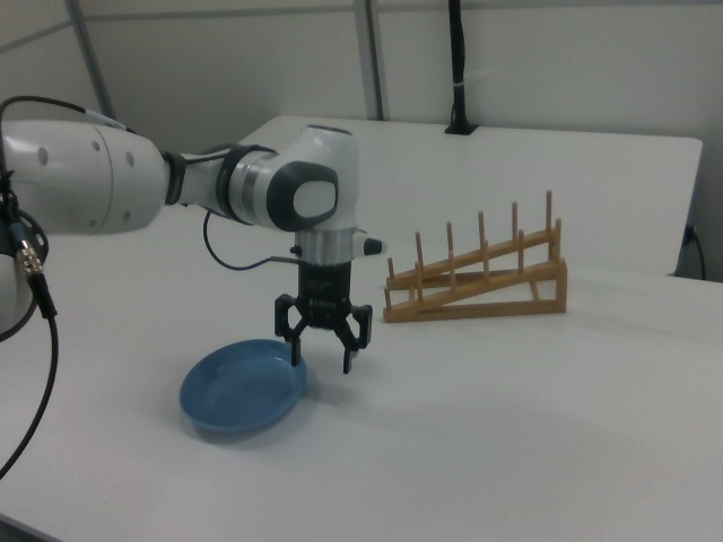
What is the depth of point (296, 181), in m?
0.822
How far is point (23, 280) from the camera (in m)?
0.543
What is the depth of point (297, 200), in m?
0.829
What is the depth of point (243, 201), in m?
0.847
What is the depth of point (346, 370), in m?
0.994
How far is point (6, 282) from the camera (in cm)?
52.9
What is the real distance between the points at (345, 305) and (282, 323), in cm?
10.1
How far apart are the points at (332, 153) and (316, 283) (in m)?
0.181
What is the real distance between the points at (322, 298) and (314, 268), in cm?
4.4
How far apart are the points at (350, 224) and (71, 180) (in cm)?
40.1
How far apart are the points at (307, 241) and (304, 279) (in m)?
0.059
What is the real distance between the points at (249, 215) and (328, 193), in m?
0.102
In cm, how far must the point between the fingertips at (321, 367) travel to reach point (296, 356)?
4.0
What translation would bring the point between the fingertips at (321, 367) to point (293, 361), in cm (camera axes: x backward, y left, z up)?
0.2, 4.2, 0.9
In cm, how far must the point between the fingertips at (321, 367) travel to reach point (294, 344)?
5.3
